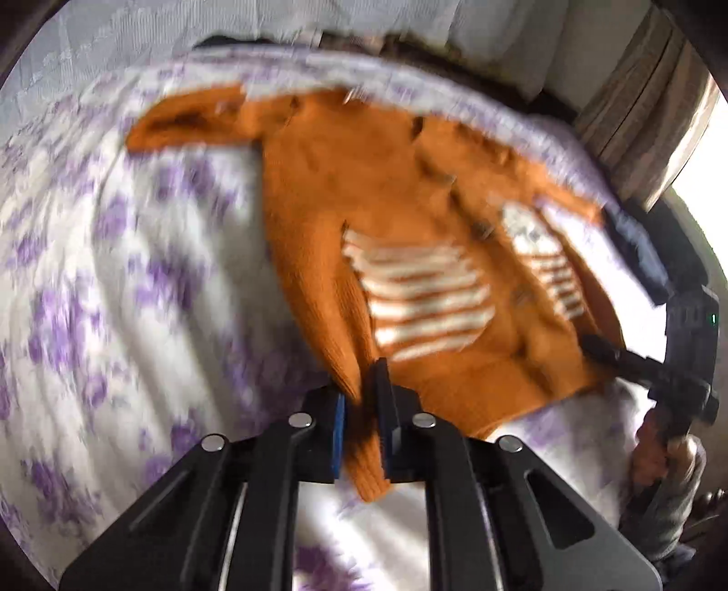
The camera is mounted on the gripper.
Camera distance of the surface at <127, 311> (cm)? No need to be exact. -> Looks like 10 centimeters.
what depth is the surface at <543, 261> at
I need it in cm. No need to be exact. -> Estimated at 18 centimeters.
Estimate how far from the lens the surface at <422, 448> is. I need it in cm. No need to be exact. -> Looks like 6 centimeters.
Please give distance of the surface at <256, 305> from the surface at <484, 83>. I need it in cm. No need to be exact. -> I get 85 centimeters.
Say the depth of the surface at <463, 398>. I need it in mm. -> Approximately 107 millimeters.
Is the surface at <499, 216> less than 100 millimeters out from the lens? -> no
